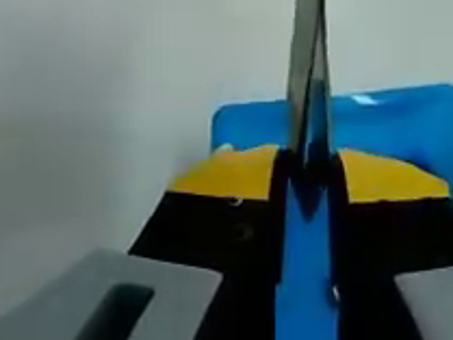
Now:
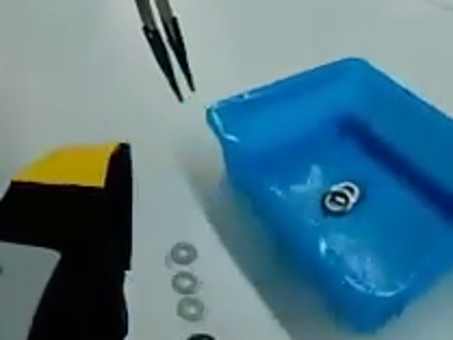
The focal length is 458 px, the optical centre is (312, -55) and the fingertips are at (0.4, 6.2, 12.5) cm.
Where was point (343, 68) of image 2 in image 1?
[439, 95]
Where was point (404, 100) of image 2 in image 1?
out of view
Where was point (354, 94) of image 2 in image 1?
[442, 135]
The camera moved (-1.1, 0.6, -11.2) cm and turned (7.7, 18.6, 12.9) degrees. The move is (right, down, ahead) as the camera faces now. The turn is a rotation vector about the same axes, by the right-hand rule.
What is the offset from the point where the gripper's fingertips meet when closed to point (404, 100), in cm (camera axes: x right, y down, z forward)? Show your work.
In image 1: out of view, so can't triangulate
Estimated depth ≈ 28.6 cm
Right of the camera ≈ 6.0 cm
Down from the camera ≈ 10.2 cm
From the fingertips = (right, down, depth) − fingertips = (6.0, 10.2, 28.6) − (0.4, 6.2, 12.5) = (5.6, 4.0, 16.1) cm
Between the fingers? no
